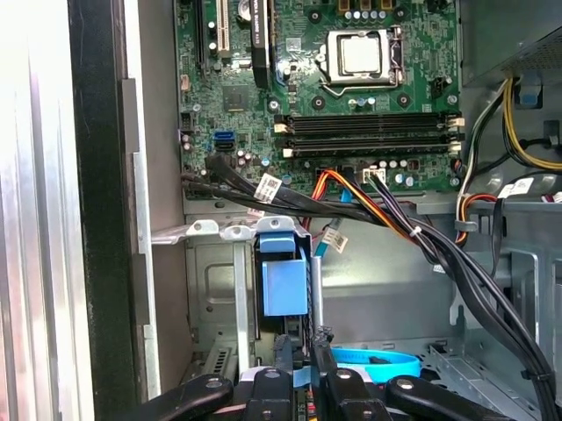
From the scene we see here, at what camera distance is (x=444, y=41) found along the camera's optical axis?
30.3 cm

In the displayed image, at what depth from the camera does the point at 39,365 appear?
1.057 feet

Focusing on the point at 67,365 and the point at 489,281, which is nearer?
the point at 489,281

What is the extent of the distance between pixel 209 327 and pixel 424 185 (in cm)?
23.2

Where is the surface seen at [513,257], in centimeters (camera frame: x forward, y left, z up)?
(31.0, -20.9, -3.9)

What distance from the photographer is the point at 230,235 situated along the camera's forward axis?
16.2 centimetres

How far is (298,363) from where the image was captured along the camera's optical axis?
163 millimetres

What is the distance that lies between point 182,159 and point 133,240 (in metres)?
0.161

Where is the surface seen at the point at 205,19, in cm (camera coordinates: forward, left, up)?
(29.1, 6.4, 16.5)

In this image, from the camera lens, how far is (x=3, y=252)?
31.5 centimetres

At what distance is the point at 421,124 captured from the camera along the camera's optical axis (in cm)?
29.6

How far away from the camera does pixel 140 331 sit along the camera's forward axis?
0.152m

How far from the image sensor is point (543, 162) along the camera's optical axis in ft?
0.884

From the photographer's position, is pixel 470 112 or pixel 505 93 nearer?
pixel 505 93

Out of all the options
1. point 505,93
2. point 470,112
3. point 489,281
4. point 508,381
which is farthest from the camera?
point 470,112

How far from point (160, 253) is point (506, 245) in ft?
0.815

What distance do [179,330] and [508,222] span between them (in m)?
0.259
